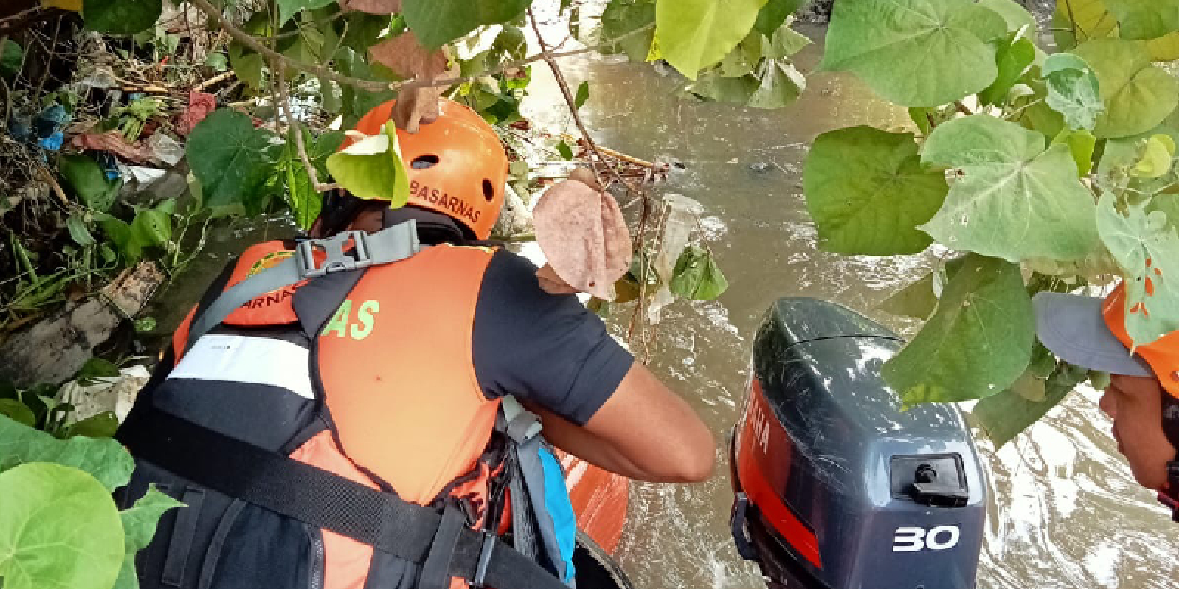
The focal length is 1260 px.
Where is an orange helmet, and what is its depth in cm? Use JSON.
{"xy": [450, 164], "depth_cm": 173.2}
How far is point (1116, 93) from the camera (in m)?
1.005
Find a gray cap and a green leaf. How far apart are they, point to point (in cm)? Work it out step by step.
Gray cap: at (1083, 334), depth: about 145.3 cm
Green leaf: at (1008, 193), depth: about 90.9 cm
Offset in the image plane: about 29.3 cm
Depth offset = 145.3 - 90.9 = 54.4 cm
Total distance = sqrt(offset in the image plane^2 + depth offset^2) = sqrt(29.3^2 + 54.4^2) = 61.8 cm
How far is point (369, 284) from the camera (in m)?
1.571
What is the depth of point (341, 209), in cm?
170.1
